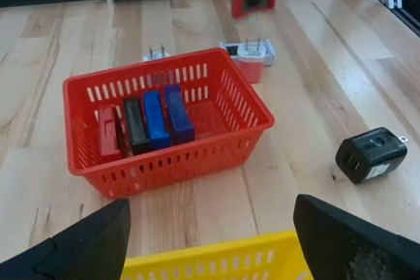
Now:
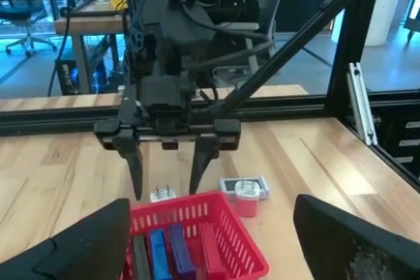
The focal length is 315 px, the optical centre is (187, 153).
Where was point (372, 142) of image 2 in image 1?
[395, 5]
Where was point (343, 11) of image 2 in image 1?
out of view
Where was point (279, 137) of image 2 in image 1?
[288, 0]
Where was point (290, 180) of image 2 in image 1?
[299, 46]
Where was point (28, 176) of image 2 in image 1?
[8, 49]
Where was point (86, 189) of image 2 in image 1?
[73, 60]
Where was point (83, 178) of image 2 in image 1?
[69, 50]
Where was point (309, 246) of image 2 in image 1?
on the gripper
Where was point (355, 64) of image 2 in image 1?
out of view
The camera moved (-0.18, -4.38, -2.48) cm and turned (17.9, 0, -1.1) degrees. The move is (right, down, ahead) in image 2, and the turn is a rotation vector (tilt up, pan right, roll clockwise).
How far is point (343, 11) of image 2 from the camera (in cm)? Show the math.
Same point in image 1: out of view, so can't triangulate
Estimated depth ≈ 52.8 cm
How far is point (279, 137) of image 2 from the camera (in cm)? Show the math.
Same point in image 1: (288, 0)
Lens distortion: small
Corrected for the turn = (288, 0) rotated by (-17.9, 0, 1.1) degrees = (281, 110)
Shift in y = 110 − 137 = -27 px
Pixels from centre = 110 − 153 = -43 px
Depth = (focal length × move down − pixels from centre × move ahead) / shift = (315 × (-4.38) − (-43) × (-2.48)) / (-27) = (-1379.7 − 106.64) / (-27) = -1486.34 / (-27) = 55.0 cm
